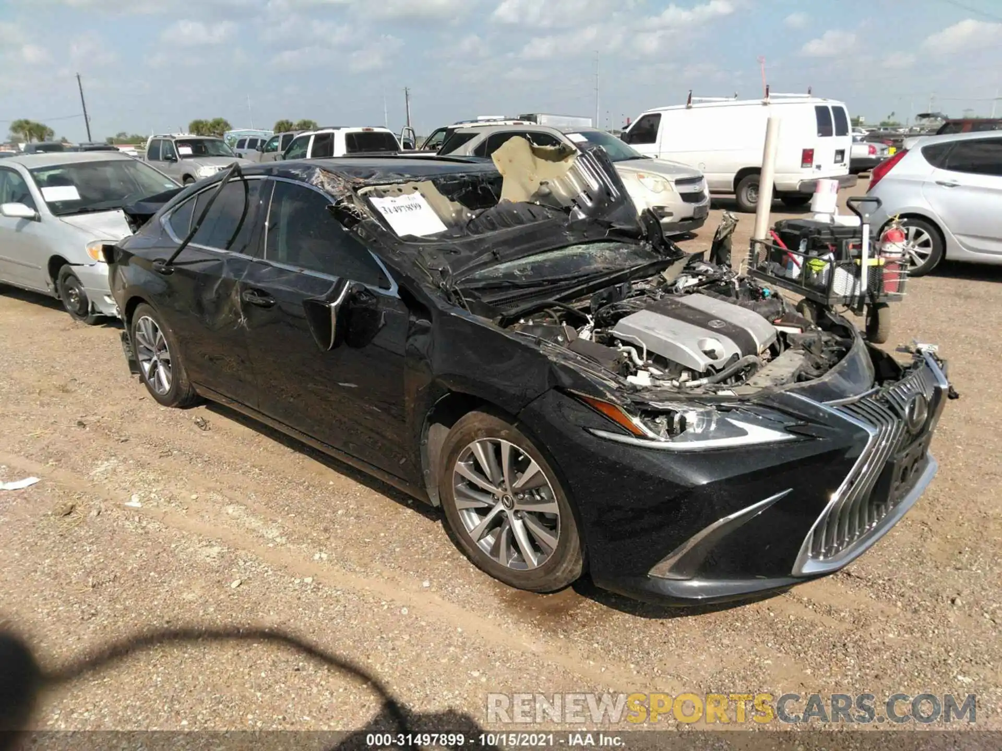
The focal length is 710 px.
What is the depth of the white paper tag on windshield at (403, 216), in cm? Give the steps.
Edge pixels: (369, 197), (446, 230)
Real span ≈ 42.6 cm
Span in the image = √((446 - 369)² + (230 - 197)²) = 84 px
Distance = focal length · real span / span in the image = 710 · 42.6 / 84 = 360.1 cm
